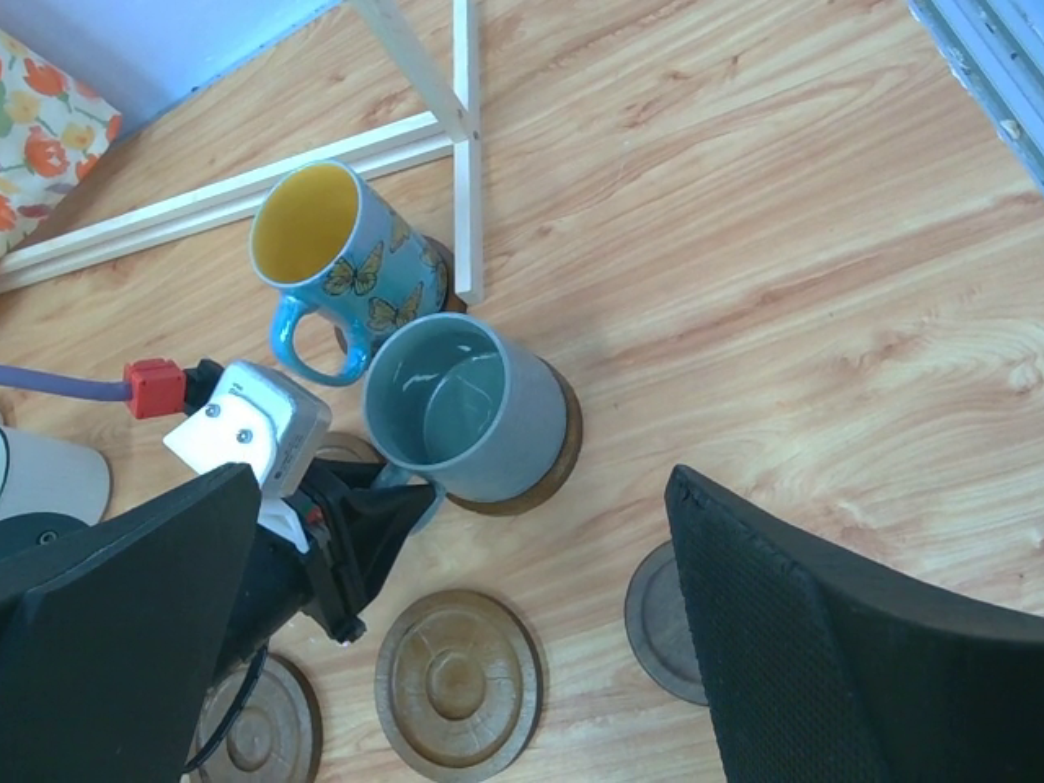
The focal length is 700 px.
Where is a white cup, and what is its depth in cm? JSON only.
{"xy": [13, 472], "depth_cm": 52.4}
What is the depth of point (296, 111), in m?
0.65
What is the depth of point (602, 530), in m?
0.42
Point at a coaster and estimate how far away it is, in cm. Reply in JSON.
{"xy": [455, 685], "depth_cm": 42.4}
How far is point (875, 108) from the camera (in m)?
0.42
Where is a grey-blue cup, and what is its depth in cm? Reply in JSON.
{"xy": [460, 392], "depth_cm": 45.6}
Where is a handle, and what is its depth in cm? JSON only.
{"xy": [292, 309], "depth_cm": 42.2}
